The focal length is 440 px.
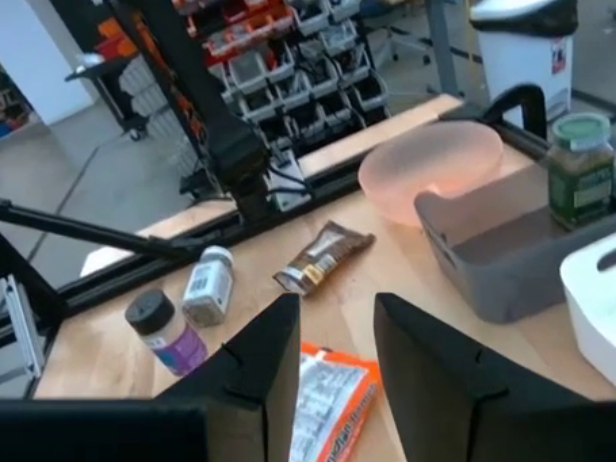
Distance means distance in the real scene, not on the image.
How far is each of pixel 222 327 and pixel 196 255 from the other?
165mm

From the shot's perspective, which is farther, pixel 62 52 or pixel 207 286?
pixel 62 52

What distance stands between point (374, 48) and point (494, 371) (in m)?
3.871

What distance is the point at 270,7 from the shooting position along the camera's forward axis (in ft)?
6.632

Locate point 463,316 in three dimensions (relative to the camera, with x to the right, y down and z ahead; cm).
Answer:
(14.8, 8.2, 42.3)

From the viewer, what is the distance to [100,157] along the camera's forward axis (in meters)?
4.185

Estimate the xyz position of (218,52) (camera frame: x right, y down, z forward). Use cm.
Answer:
(-42.9, -85.3, 207.7)

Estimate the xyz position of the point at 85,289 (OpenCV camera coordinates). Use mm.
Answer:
(-360, 94, 693)

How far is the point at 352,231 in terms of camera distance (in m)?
0.581

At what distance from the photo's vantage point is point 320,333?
0.469 m

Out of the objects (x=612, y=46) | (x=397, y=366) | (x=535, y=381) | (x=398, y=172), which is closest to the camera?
(x=535, y=381)

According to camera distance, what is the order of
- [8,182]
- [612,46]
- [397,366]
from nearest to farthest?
1. [397,366]
2. [612,46]
3. [8,182]

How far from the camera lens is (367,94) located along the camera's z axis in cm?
229.3

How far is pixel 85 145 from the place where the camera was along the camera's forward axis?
4723mm

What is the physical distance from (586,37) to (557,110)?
1.007m

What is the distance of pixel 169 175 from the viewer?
320.1 centimetres

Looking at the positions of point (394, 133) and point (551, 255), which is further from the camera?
point (394, 133)

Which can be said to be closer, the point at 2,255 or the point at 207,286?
the point at 207,286

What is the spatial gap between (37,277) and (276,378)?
2.293 ft

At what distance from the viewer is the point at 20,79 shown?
4.816 meters

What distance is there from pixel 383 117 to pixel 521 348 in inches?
81.85

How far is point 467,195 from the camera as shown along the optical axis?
0.473 m

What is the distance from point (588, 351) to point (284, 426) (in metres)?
0.345
